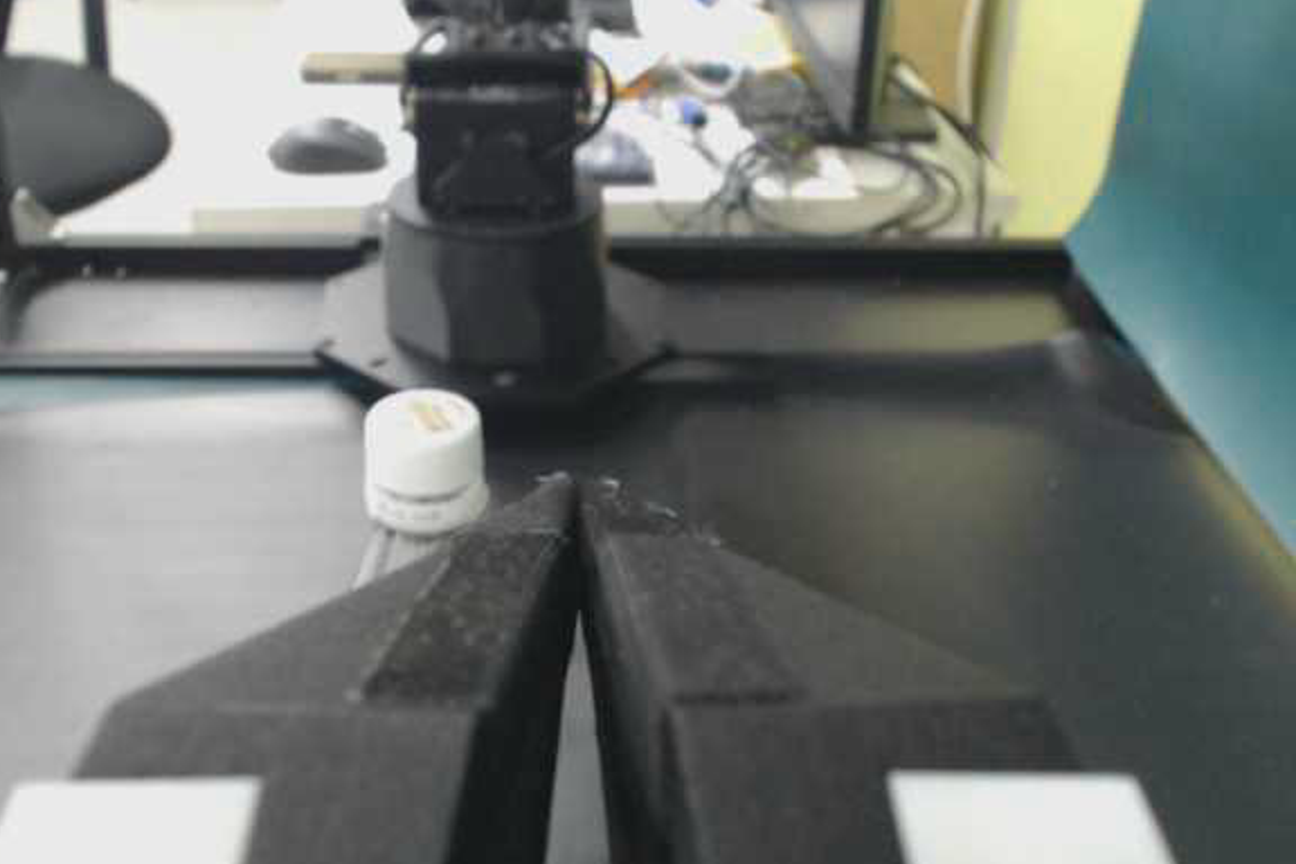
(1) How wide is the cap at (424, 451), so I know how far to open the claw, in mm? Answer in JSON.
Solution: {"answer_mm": 33}
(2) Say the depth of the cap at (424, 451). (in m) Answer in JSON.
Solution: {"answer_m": 0.380}
